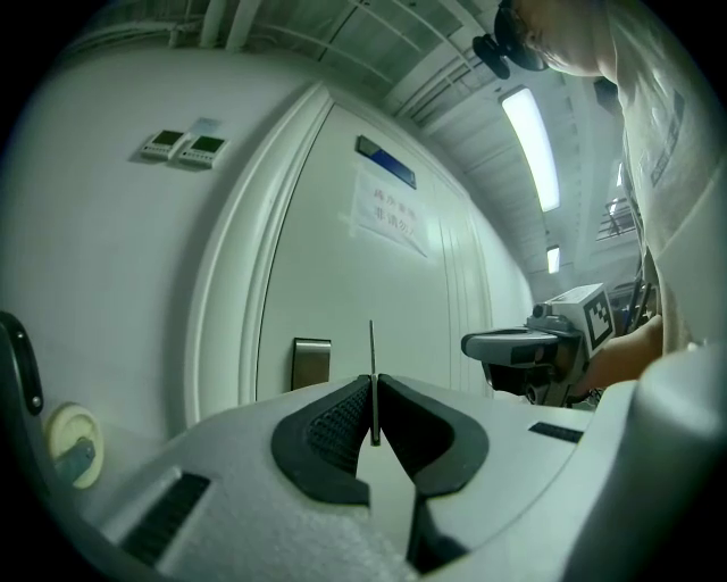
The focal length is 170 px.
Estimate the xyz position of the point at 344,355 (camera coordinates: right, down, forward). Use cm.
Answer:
(-4.9, 13.1, 33.7)

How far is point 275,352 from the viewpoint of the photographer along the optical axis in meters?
0.263

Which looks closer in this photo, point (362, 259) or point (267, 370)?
point (267, 370)

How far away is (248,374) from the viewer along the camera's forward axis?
8.90 inches

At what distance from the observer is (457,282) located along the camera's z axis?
2.194ft

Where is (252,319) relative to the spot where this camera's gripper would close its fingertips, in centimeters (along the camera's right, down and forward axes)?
(-19.8, -0.6, 13.8)

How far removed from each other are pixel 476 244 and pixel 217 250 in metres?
1.123

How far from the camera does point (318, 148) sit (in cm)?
39.3

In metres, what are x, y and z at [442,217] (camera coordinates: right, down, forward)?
(0.335, -0.335, 0.714)

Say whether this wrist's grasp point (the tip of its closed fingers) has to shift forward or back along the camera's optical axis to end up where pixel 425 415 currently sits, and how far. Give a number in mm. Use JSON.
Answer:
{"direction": "back", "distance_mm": 48}

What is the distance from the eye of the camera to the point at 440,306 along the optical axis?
1.841 feet

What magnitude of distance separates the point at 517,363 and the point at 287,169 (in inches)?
20.62

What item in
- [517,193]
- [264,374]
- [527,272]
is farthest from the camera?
[527,272]

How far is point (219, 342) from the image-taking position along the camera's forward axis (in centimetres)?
20.1

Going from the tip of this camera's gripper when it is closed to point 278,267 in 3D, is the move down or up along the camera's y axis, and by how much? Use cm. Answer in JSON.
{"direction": "up", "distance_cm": 9.6}

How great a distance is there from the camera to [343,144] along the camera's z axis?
451mm

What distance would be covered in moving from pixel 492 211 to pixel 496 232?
1.072 ft

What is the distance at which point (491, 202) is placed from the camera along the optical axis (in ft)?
4.985

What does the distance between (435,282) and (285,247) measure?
47.5cm

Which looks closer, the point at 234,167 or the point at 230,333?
the point at 230,333

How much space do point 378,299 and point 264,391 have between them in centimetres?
30.5

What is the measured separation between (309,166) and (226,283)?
13.61 inches

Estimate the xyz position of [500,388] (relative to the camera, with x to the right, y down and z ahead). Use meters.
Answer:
(0.173, 0.128, 0.175)

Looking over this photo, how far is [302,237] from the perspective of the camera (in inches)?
13.03

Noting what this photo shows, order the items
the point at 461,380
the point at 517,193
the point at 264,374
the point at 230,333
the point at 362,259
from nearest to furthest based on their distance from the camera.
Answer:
the point at 230,333
the point at 264,374
the point at 362,259
the point at 461,380
the point at 517,193

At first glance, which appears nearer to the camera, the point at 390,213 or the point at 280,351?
the point at 280,351

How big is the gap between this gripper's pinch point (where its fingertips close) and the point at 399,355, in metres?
0.336
